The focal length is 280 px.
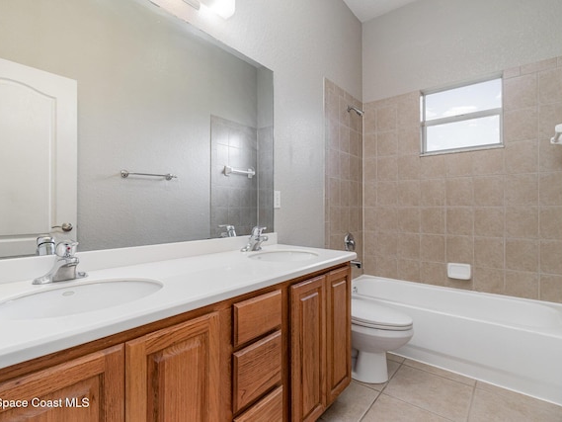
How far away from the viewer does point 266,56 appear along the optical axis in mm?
1753

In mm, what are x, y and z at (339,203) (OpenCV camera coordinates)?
(504, -70, 2455)

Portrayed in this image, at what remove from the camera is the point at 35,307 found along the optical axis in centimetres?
75

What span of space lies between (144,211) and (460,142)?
8.48ft

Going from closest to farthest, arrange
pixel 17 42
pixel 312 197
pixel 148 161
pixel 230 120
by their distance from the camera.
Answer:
1. pixel 17 42
2. pixel 148 161
3. pixel 230 120
4. pixel 312 197

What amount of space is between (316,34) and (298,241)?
1.63 meters

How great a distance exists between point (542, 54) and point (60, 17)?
2.94m

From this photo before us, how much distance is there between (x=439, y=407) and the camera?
1547 mm

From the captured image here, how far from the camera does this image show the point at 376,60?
2.82 metres

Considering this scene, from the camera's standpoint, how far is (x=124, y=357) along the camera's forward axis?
583 millimetres

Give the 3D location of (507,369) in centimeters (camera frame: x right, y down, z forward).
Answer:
(135, 95, 172)

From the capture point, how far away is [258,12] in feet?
5.58

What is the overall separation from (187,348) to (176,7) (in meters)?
1.45

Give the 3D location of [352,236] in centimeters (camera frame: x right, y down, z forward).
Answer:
(62, 23, 250)

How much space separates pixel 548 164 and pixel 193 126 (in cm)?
246

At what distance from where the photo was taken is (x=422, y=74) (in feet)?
8.43

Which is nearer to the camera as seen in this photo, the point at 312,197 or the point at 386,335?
the point at 386,335

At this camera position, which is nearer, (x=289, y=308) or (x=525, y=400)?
(x=289, y=308)

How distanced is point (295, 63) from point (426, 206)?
1656 mm

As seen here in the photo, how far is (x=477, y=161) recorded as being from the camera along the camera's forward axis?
2336 millimetres

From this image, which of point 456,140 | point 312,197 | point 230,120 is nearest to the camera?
point 230,120

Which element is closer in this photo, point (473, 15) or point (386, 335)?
point (386, 335)

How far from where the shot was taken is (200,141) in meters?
1.42
